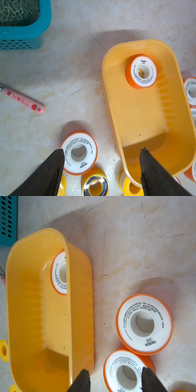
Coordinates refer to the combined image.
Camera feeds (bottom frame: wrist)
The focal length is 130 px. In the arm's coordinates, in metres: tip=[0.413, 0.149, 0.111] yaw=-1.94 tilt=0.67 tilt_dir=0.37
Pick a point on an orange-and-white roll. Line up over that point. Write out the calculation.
Orange-and-white roll: at (124, 378)
Spot straight below the gripper: (143, 348)
Gap right in the picture: about -0.033 m
Gap up in the picture: about -0.051 m
Picture right, in the arm's axes = (cos(yaw), sin(yaw)) = (cos(-1.94), sin(-1.94)) = (-0.361, -0.933)
Picture up, in the arm's axes = (-sin(yaw), cos(yaw)) = (0.933, -0.361)
Move = gap right * picture right + gap up * picture up = -0.033 * (-0.361, -0.933) + (-0.051) * (0.933, -0.361) = (-0.036, 0.049) m
New position = tip + move = (0.413, 0.149) + (-0.036, 0.049) = (0.377, 0.198) m
Length of the move = sqrt((-0.036)^2 + 0.049^2) = 0.061 m
Lined up before moving (within 0.02 m)? 0.061 >= 0.02, so no
